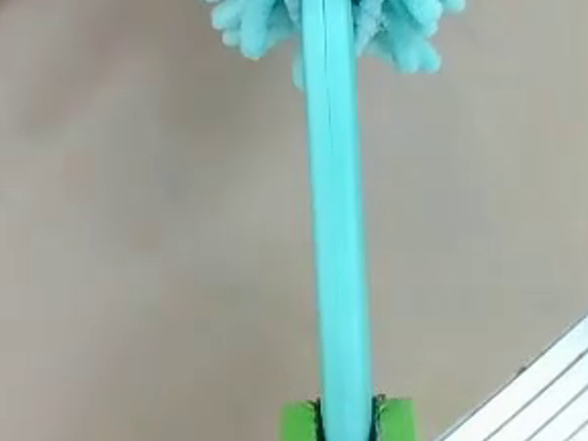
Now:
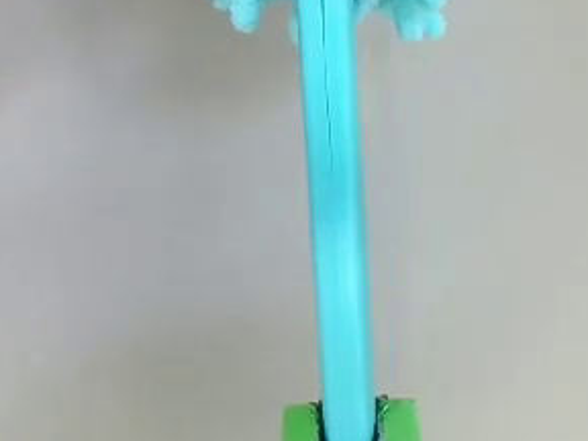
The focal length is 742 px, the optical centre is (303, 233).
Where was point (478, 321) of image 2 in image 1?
[546, 44]
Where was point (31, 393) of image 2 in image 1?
[254, 217]
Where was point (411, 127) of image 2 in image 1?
out of view
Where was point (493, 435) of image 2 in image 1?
out of view
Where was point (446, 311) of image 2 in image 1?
[520, 44]
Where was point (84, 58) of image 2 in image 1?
out of view
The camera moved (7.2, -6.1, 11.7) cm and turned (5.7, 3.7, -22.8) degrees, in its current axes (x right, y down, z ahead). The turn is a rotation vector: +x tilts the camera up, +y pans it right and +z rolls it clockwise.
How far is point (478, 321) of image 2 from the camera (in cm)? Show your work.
Match in image 1: (546, 44)
Lens distortion: too large to triangulate
Estimated depth ≈ 39.2 cm
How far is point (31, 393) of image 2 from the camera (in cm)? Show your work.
Match in image 1: (254, 217)
Lens distortion: too large to triangulate
Estimated depth ≈ 34.6 cm
